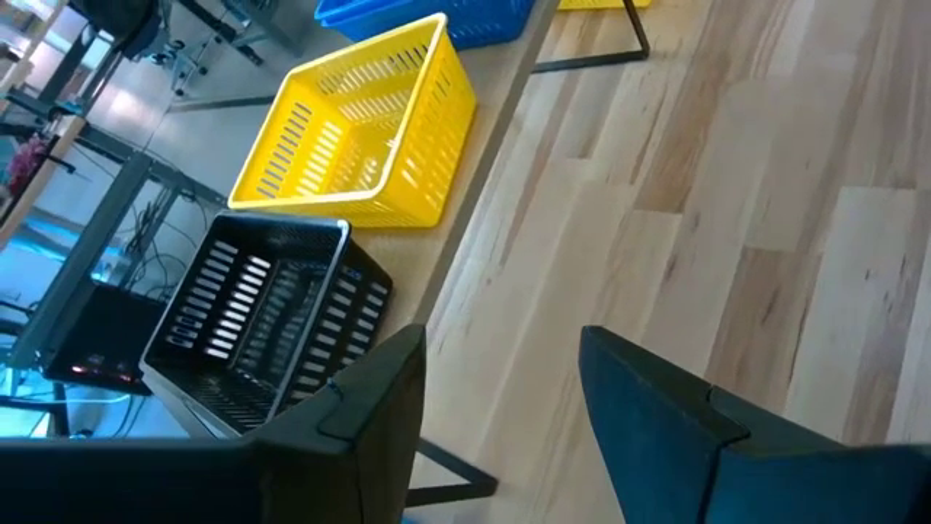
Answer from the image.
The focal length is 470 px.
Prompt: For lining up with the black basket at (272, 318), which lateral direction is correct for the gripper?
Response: left

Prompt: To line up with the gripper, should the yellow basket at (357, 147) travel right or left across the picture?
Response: right

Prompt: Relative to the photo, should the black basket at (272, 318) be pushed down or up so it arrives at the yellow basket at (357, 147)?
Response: up

